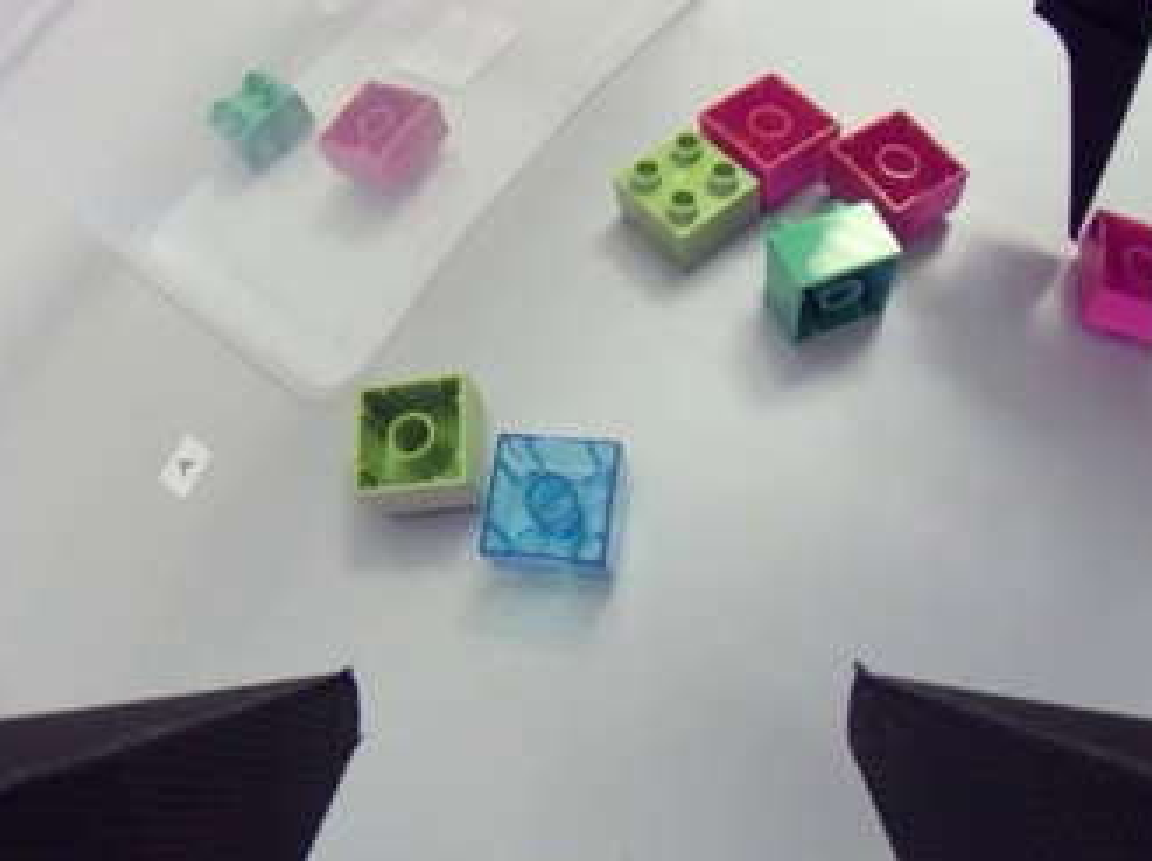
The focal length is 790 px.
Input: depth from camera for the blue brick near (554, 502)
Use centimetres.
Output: About 19.5 cm from the camera.
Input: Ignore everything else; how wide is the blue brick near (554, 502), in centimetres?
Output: 3.3 cm wide.
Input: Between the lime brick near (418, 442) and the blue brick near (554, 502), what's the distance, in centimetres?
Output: Somewhere around 4.7 cm.
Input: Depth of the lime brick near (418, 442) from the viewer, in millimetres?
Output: Maybe 215 mm.
